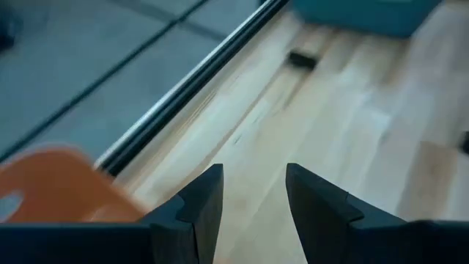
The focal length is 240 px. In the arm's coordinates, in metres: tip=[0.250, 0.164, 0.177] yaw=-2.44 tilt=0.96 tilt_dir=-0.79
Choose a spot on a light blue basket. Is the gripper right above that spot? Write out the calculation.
Light blue basket: pixel (391, 17)
Spot straight below the gripper: (262, 246)
Gap right in the picture ≈ 0.241 m
Gap up in the picture ≈ 0.345 m
Picture right, in the arm's axes = (cos(yaw), sin(yaw)) = (cos(-2.44), sin(-2.44)) = (-0.764, -0.645)
Picture up, in the arm's axes = (-sin(yaw), cos(yaw)) = (0.645, -0.764)
Move = gap right × picture right + gap up × picture up = 0.241 × (-0.764, -0.645) + 0.345 × (0.645, -0.764) = (0.038, -0.419) m
New position = tip + move = (0.250, 0.164) + (0.038, -0.419) = (0.288, -0.255) m
Length of the move = √(0.038² + (-0.419)²) = 0.421 m
Lined up (within 0.02 m)? 0.421 ≥ 0.02, so no
